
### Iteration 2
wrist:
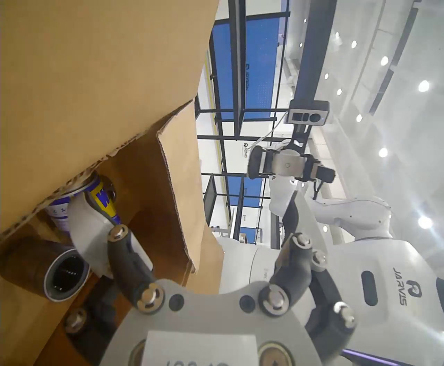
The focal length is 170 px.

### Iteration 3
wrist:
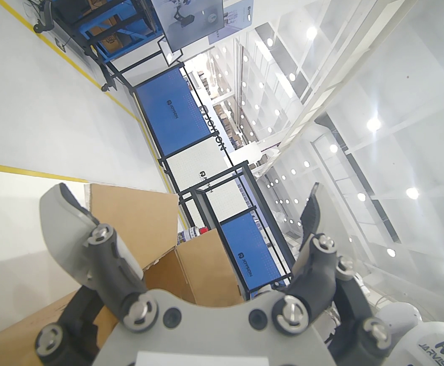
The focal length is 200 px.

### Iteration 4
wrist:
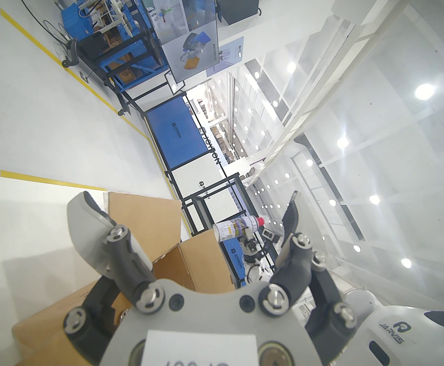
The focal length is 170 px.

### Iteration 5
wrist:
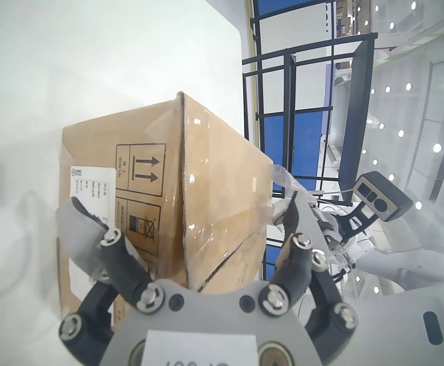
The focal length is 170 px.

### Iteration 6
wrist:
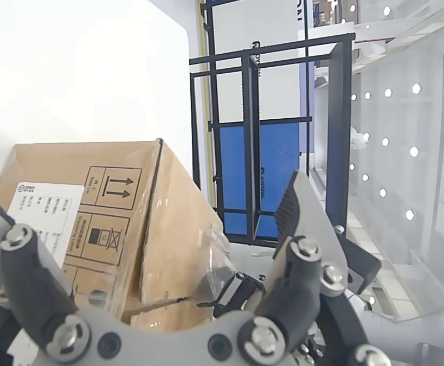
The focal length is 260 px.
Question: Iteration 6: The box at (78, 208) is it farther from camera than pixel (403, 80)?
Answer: no

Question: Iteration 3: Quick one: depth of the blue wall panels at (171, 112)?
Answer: 3.54 metres

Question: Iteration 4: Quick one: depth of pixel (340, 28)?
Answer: 3.47 metres

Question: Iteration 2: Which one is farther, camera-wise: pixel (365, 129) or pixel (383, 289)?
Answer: pixel (365, 129)

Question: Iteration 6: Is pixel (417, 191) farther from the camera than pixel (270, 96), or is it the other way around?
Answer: pixel (417, 191)

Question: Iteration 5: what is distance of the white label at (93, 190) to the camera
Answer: 0.13 metres

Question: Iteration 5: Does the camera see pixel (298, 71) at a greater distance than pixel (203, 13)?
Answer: yes

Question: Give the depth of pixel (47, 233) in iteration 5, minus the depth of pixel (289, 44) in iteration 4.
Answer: -4.28 metres

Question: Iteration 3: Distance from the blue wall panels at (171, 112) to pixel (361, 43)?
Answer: 4.31 metres

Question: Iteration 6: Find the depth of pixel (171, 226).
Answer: 0.21 metres

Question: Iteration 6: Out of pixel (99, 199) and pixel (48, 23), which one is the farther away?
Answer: pixel (48, 23)

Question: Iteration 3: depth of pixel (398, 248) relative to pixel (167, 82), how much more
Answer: 1.84 metres

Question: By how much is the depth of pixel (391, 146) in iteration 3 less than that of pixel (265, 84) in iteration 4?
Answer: 0.79 metres

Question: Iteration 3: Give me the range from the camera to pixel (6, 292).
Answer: 0.24 metres

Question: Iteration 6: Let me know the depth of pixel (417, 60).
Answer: 5.13 metres

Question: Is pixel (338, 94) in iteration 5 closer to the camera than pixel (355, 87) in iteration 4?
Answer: yes

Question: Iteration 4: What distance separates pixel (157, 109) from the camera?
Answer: 3.79 metres

